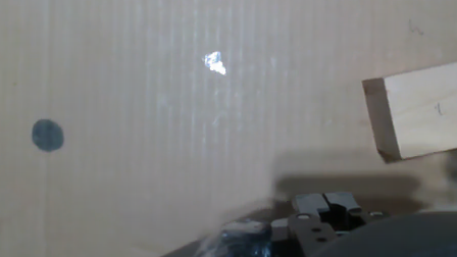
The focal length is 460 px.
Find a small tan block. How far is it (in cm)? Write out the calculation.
Location: (422, 102)
Edges: (416, 71), (433, 152)
Size in pixels = sqrt((433 - 416)^2 + (152 - 71)^2) = 83 px
Real size ≈ 4.7 cm
Distance = focal length * real size / size in pixels = 460 * 4.7 / 83 = 26.0 cm
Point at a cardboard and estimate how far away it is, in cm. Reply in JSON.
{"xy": [89, 3], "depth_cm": 31.6}
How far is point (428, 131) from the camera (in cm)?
26.5
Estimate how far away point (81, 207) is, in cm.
31.5
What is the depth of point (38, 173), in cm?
31.5
